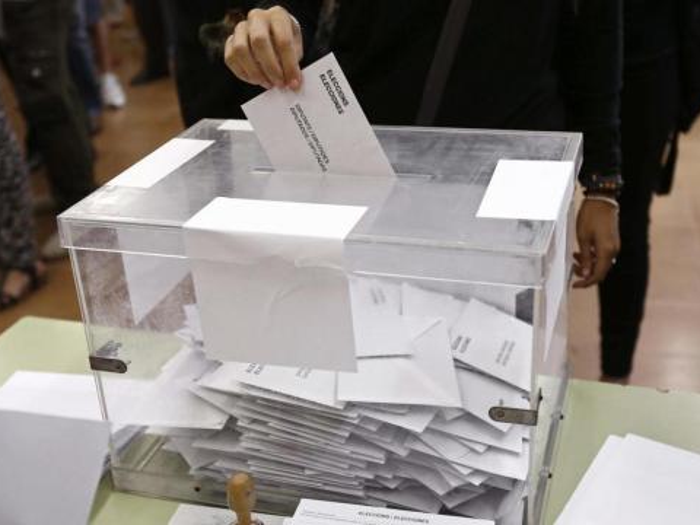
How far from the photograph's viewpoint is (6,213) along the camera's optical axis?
8.21 ft

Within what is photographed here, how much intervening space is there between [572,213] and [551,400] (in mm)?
185

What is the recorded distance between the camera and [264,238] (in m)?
0.67

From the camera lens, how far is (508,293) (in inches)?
30.9

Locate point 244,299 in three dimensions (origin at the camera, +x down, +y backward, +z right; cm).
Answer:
(3, -70, -9)

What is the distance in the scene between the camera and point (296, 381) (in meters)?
0.78

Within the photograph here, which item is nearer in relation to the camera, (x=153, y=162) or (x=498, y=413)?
(x=498, y=413)

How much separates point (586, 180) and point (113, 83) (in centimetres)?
379

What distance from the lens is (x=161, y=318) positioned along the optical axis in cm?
84

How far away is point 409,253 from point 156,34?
4663mm

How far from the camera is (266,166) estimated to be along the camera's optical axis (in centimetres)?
83

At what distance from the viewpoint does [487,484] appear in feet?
2.44

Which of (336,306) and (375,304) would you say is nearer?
(336,306)

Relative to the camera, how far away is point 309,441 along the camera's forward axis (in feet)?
2.49

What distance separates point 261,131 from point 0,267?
2.19 meters

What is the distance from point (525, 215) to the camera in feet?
2.22

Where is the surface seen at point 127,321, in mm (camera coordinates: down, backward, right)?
(57, -827, -216)

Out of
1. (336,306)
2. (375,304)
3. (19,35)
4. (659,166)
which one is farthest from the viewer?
(19,35)

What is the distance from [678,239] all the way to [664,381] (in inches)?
34.5

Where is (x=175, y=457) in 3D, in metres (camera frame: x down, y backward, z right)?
(0.19, -0.83, -0.17)

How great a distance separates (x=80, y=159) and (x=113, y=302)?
209 cm

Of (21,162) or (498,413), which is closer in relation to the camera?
(498,413)

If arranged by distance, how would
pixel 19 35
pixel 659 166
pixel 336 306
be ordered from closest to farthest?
pixel 336 306 < pixel 659 166 < pixel 19 35
